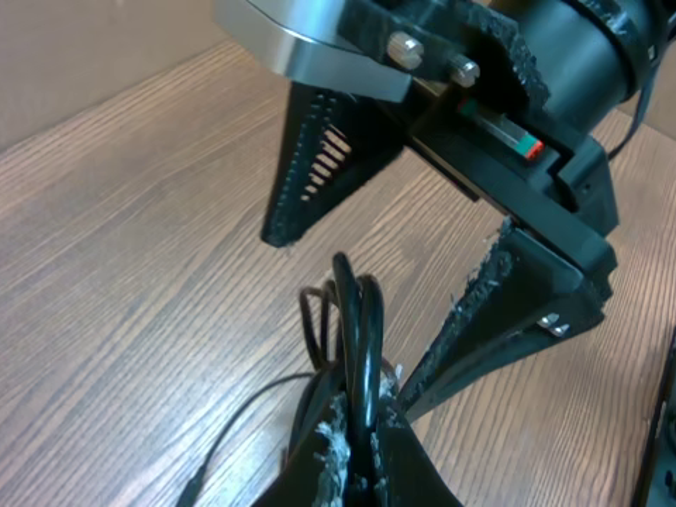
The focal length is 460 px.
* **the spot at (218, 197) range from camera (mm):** 539
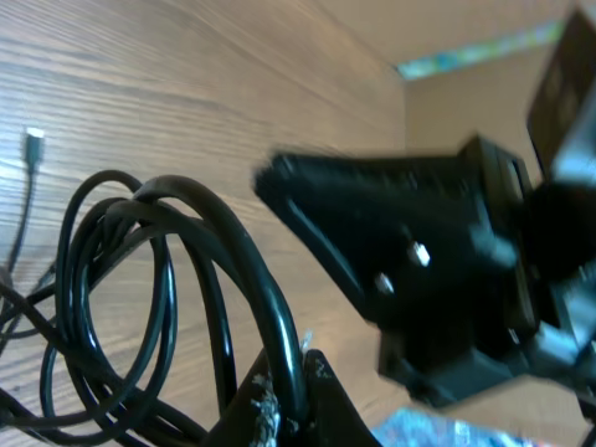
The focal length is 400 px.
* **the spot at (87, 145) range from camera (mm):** 397
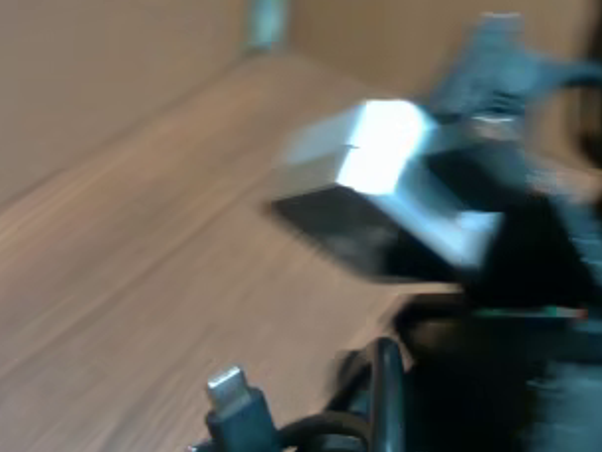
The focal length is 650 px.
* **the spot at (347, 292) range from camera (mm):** 646
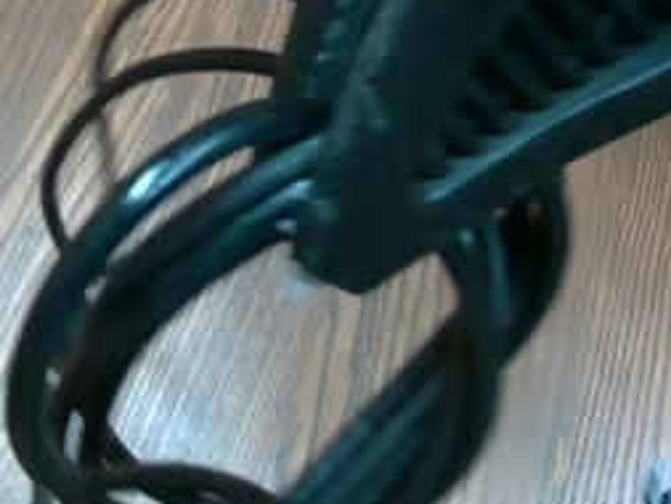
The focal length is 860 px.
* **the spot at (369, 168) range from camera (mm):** 103
